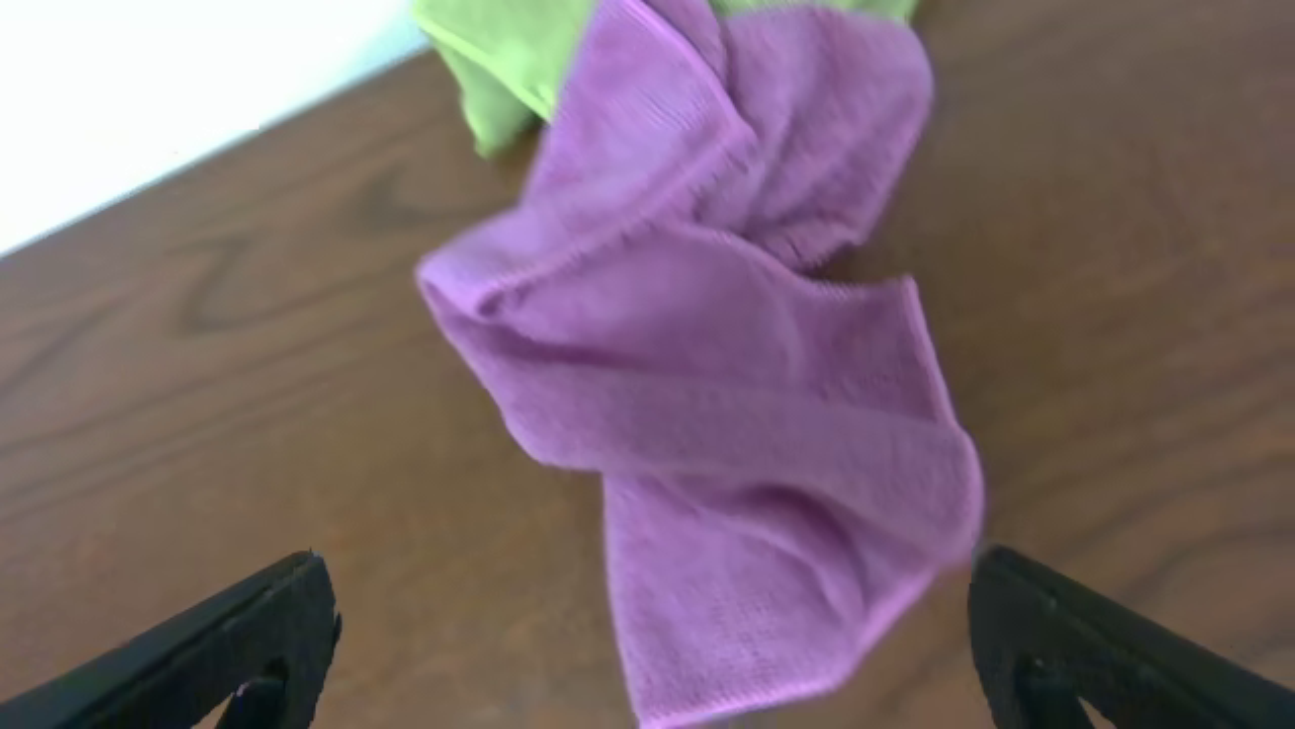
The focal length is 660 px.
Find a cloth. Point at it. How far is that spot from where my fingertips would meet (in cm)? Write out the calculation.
Where the fingertips would meet: at (640, 602), depth: about 9.5 cm
Cloth: at (790, 134), depth: about 20.8 cm
Ahead = object depth - fingertip depth = 20.8 - 9.5 = 11.3 cm
Right of the fingertips: about 4.8 cm
Down from the fingertips: about -10.7 cm
Distance = sqrt(ahead^2 + right^2 + down^2) = sqrt(11.3^2 + 4.8^2 + (-10.7)^2) = 16.3 cm
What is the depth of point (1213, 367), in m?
0.18
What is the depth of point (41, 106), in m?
0.29
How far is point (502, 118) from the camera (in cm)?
25.9
